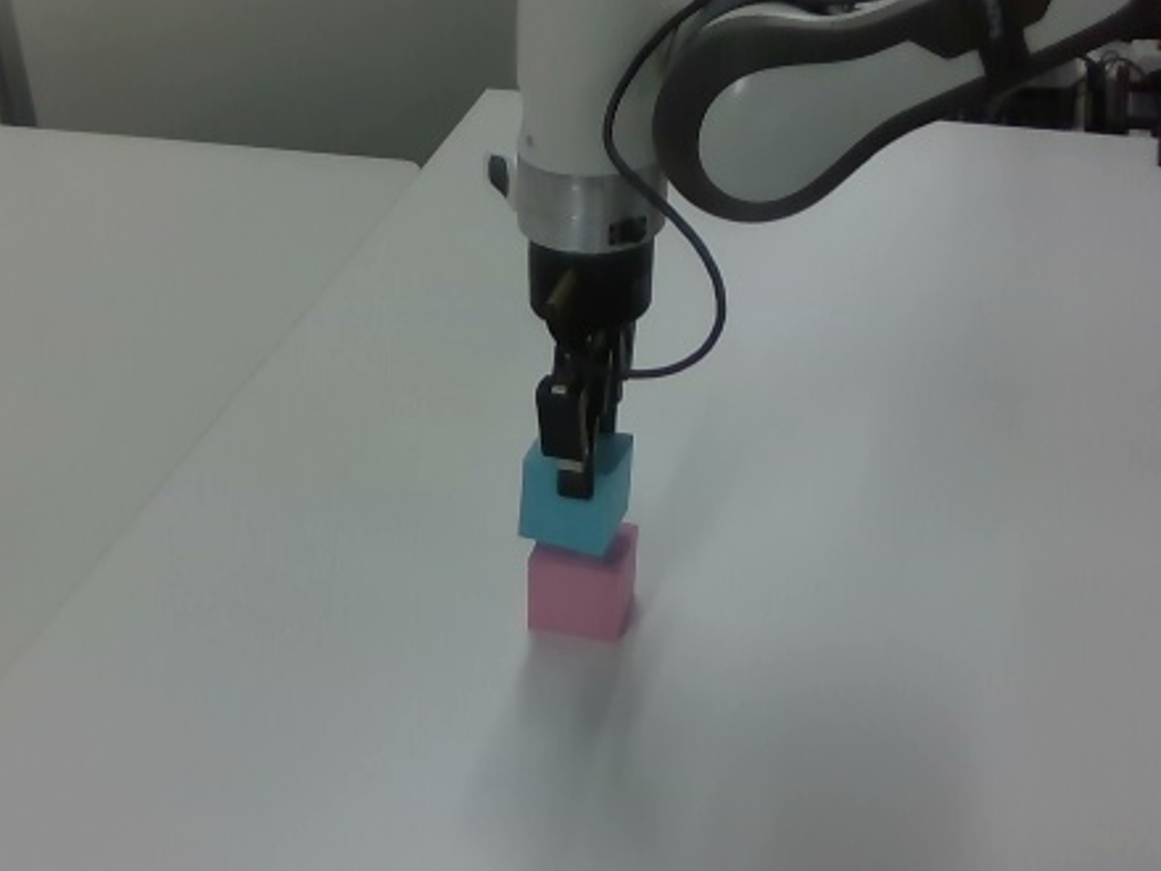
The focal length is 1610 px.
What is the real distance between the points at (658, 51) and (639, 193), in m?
0.080
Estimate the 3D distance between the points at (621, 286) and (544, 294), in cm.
4.6
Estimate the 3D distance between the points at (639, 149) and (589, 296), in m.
0.093
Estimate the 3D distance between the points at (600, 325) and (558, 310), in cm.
2.7
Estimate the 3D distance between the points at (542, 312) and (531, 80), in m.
0.146
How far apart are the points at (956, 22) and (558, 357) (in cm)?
30.4
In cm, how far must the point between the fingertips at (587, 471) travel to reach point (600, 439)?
2.7
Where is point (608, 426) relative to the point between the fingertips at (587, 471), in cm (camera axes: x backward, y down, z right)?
-0.4, -3.0, 1.4
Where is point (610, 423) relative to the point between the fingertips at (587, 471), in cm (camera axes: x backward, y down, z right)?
-0.2, -3.1, 1.6
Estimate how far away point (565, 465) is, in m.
1.017
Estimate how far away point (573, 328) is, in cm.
95.8
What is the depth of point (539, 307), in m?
0.968
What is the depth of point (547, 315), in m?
0.964
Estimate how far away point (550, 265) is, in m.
0.943
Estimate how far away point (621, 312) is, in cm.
95.2
